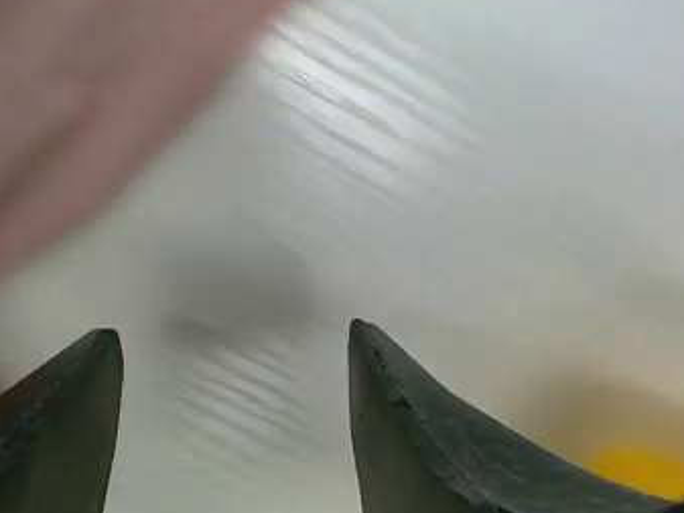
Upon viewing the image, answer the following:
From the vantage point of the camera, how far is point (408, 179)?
6.35 inches

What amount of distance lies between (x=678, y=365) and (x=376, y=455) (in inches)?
3.97

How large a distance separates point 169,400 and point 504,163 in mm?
85

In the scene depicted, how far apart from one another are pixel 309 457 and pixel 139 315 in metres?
0.05

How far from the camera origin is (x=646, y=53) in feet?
0.53

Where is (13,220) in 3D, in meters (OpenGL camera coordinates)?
(-0.063, 0.007, -0.149)

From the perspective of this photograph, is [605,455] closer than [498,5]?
No

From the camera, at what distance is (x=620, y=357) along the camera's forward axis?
0.601 ft

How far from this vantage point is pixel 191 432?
0.17m

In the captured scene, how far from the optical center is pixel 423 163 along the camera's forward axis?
0.16 metres

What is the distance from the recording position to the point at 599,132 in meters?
0.17

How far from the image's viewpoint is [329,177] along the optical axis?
0.521 ft

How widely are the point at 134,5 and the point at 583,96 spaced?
0.289ft

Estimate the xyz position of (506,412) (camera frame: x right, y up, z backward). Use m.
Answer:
(0.036, -0.035, -0.183)

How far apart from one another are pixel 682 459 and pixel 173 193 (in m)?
0.13

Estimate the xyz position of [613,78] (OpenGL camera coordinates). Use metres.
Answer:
(0.053, 0.035, -0.162)

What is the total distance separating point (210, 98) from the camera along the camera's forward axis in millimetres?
150

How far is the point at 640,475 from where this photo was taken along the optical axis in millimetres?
187

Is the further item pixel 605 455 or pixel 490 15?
pixel 605 455

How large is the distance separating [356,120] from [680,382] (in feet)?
0.32
